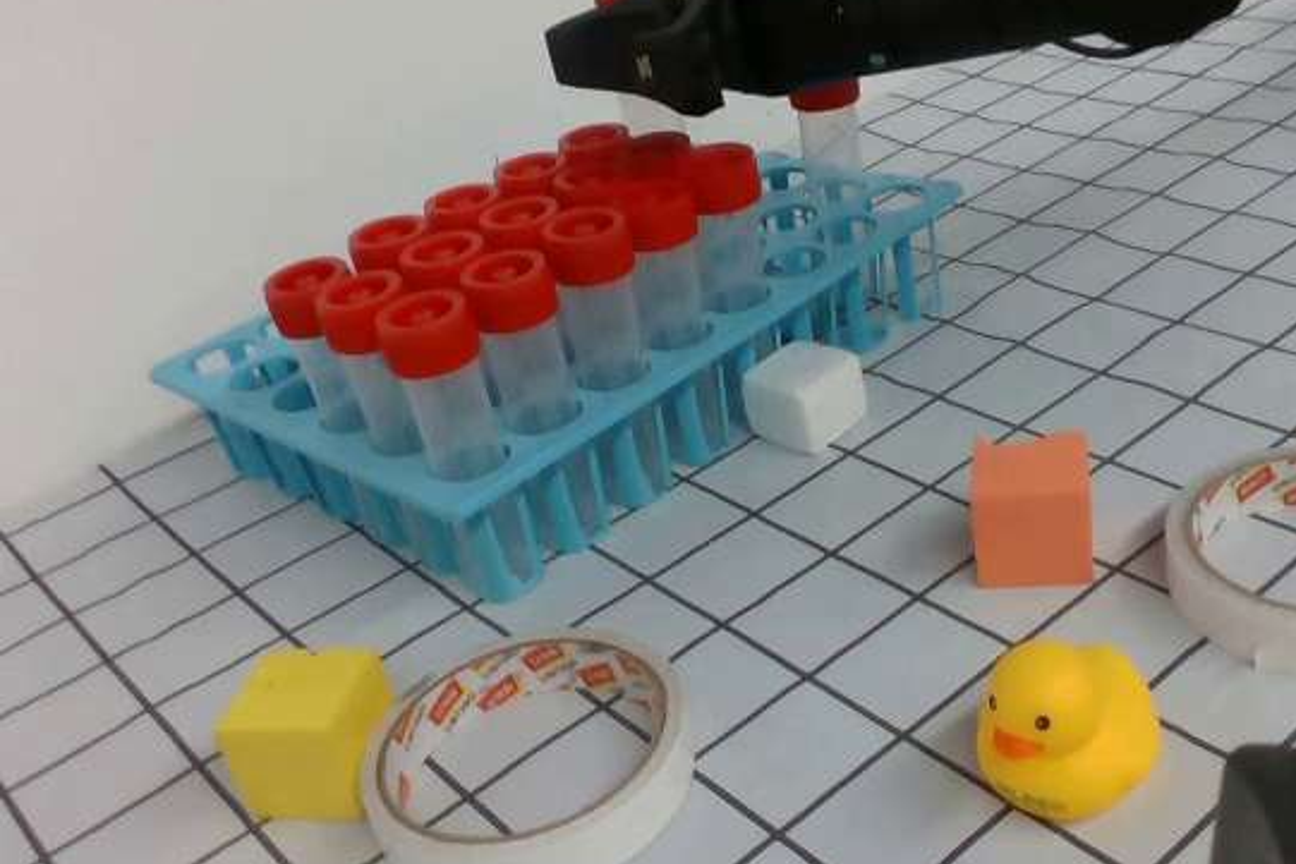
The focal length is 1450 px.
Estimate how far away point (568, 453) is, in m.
0.493
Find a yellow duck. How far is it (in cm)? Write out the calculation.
Pixel: (1069, 726)
Opposite edges: (978, 731), (1160, 731)
Span in the image = 1160 - 978 = 182 px
Physical span ≈ 5.0 cm
Distance from the camera = focal length × physical span / span in the image = 1450 × 5.0 / 182 = 39.8 cm
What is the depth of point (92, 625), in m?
0.536
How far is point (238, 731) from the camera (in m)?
0.410
